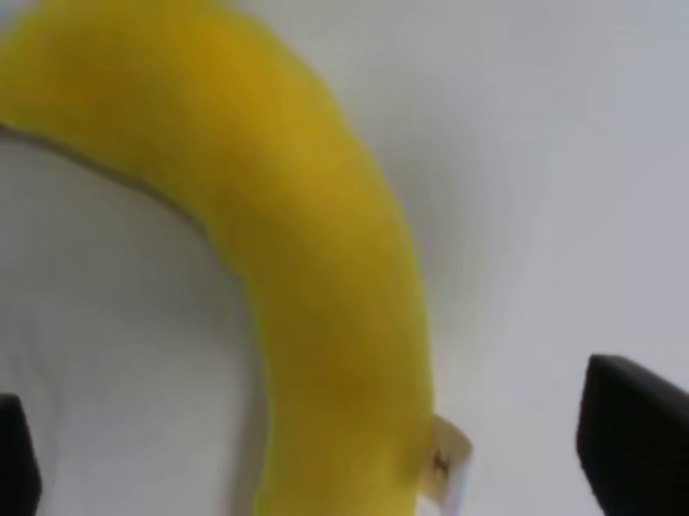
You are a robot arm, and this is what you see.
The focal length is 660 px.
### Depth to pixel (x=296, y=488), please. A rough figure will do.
Approximately 18 cm.

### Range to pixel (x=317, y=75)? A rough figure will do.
Approximately 19 cm.

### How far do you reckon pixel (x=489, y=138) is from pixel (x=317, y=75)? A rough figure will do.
Approximately 5 cm.

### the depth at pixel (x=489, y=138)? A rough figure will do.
Approximately 20 cm.

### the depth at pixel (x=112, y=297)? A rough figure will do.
Approximately 18 cm.

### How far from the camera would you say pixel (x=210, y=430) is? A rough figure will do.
Approximately 18 cm.

